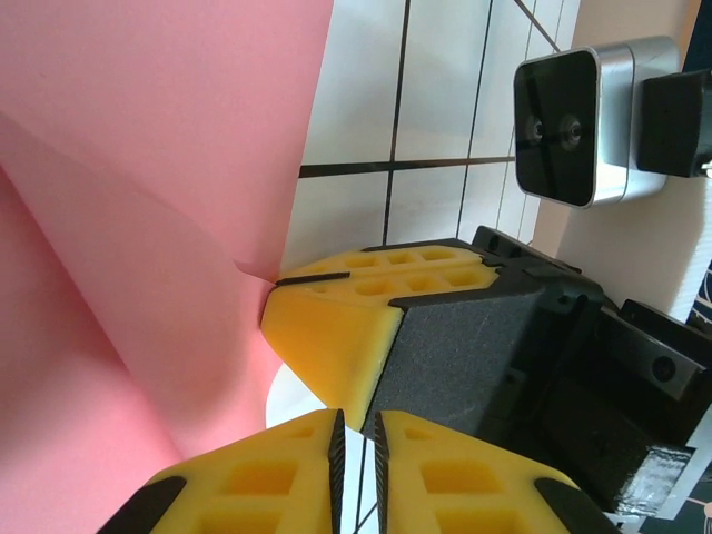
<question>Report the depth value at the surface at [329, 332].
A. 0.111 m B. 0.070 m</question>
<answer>A</answer>
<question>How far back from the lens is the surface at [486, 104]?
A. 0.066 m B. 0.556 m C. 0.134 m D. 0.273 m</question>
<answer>D</answer>
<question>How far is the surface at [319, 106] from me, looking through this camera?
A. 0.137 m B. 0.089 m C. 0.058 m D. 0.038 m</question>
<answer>A</answer>
